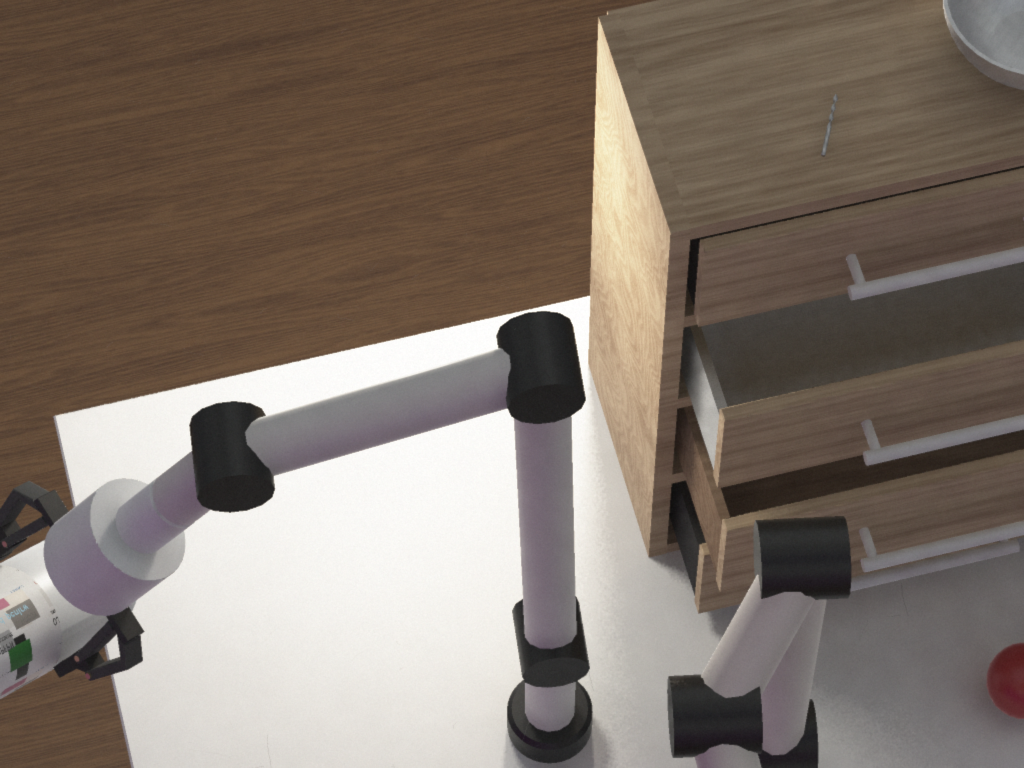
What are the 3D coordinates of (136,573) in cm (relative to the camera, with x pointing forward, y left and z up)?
(248.0, 26.4, -13.3)

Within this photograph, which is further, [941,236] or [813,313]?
[813,313]

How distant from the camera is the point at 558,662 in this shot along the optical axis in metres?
2.734

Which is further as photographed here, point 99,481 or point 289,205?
point 289,205

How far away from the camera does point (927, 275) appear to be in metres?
2.595

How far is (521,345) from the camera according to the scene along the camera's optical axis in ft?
7.785

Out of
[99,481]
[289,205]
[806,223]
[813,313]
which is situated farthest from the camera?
[289,205]

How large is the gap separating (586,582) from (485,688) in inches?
5.11

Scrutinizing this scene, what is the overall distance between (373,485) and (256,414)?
24.02 inches

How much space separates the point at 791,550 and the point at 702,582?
400 mm

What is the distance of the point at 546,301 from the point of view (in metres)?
4.175

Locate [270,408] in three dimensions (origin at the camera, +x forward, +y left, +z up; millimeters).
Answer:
(3058, 210, -21)

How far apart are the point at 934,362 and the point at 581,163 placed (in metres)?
1.660

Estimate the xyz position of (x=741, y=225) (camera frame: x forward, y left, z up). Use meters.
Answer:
(2.554, -0.166, 0.115)

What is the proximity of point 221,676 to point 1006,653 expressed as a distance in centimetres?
64.9

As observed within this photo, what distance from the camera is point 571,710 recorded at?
9.371ft

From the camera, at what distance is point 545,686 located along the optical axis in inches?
109.03

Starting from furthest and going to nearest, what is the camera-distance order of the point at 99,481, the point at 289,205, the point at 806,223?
the point at 289,205
the point at 99,481
the point at 806,223

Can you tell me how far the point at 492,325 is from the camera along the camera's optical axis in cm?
309.9

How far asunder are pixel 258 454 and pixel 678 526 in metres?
0.642

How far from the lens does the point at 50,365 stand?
13.561 feet

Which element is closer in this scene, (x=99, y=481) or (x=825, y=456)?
(x=825, y=456)

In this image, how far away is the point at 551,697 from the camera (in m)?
2.810
